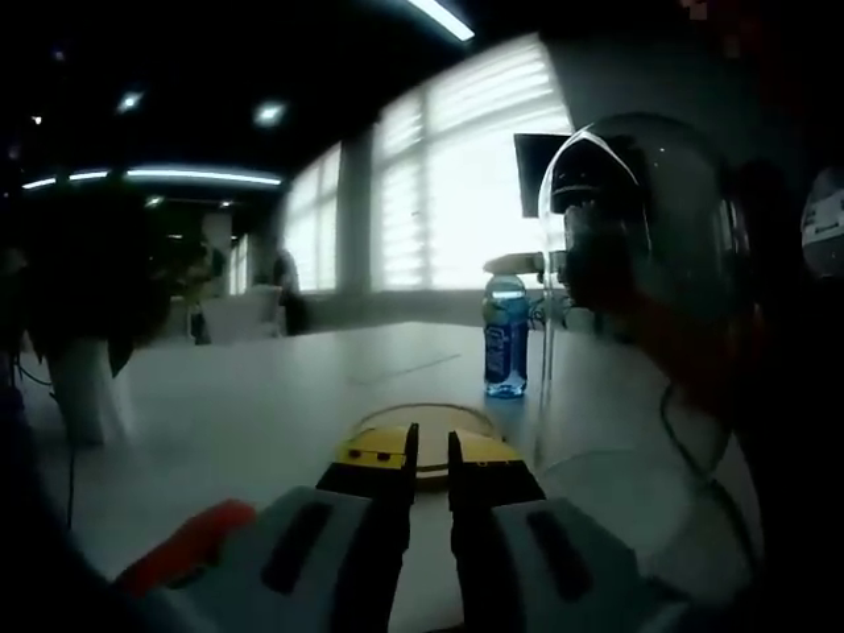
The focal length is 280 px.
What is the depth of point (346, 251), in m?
2.850
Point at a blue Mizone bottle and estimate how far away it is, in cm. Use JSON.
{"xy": [505, 297], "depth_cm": 38.8}
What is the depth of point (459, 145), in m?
1.816
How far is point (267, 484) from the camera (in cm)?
18.3
